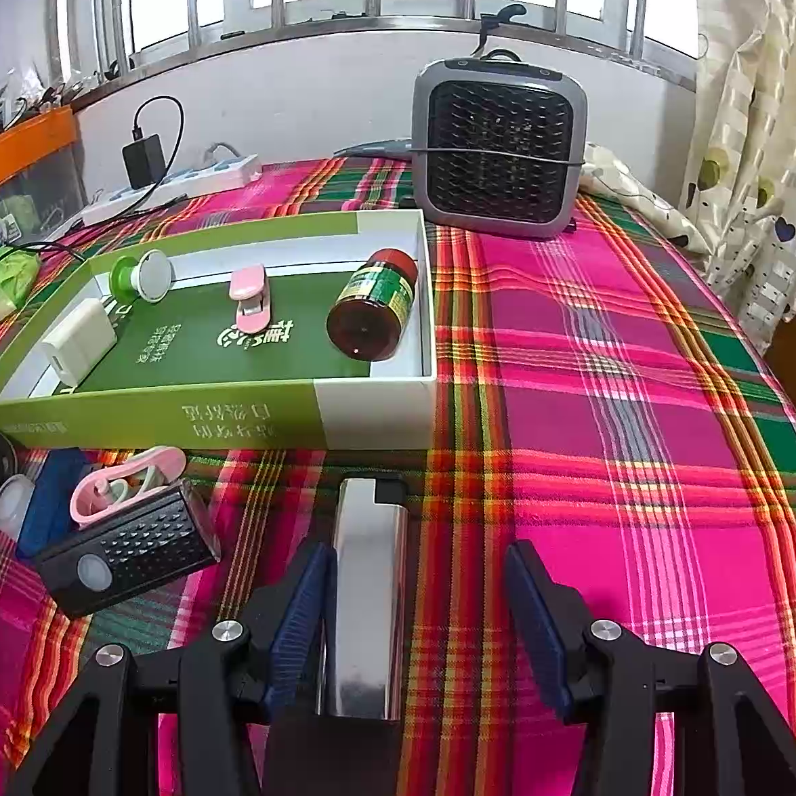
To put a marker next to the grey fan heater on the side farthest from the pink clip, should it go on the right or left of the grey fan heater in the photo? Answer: Right
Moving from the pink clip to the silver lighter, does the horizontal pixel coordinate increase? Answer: Yes
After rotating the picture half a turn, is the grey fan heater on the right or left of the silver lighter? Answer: Left
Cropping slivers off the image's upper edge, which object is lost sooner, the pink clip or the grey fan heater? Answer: The grey fan heater
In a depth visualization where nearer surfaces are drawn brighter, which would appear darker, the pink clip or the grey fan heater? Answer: The grey fan heater
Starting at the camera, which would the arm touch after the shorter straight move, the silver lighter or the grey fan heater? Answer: The silver lighter
